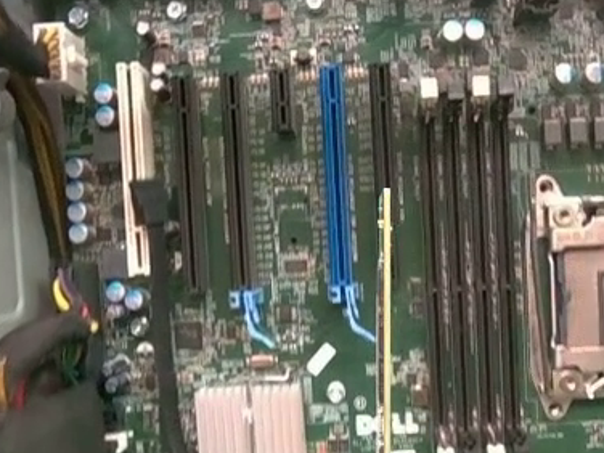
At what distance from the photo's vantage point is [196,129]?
268mm

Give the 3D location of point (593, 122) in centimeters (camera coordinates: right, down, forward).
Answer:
(12.0, -4.3, 25.5)

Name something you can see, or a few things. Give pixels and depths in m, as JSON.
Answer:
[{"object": "green motherboard", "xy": [304, 225], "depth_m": 0.270}]

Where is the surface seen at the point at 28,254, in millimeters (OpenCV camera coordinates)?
(-109, 12, 259)

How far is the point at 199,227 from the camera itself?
26.7 cm

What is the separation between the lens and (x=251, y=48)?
0.275m

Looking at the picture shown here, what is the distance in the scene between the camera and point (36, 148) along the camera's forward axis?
26.4 cm

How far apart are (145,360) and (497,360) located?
0.493 ft

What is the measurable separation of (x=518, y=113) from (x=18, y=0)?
20.9 cm

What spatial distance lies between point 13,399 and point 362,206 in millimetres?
148

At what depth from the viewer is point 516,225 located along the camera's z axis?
262mm

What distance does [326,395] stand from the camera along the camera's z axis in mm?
267

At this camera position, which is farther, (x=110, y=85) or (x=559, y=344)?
(x=110, y=85)

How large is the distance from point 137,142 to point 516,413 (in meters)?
0.191

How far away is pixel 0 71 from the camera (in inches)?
9.20

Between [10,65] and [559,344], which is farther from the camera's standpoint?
[559,344]

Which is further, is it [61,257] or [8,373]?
[61,257]

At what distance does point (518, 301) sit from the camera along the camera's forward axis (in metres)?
0.260
